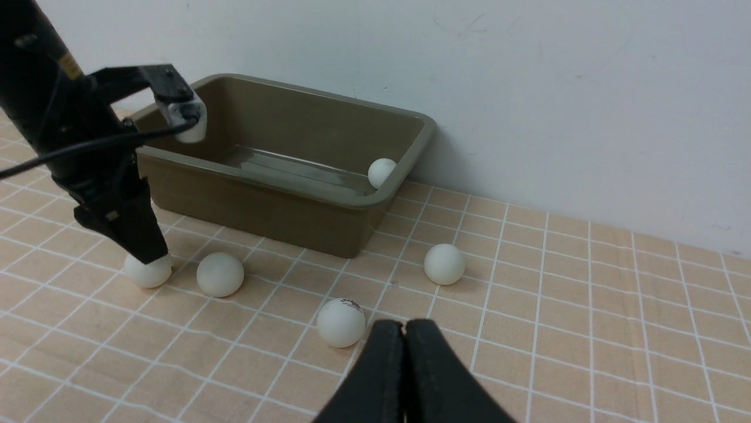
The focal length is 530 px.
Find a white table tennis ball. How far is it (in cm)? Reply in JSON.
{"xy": [340, 322], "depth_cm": 42.6}
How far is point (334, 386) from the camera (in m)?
0.415
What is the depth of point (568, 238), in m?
0.614
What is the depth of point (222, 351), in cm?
43.5
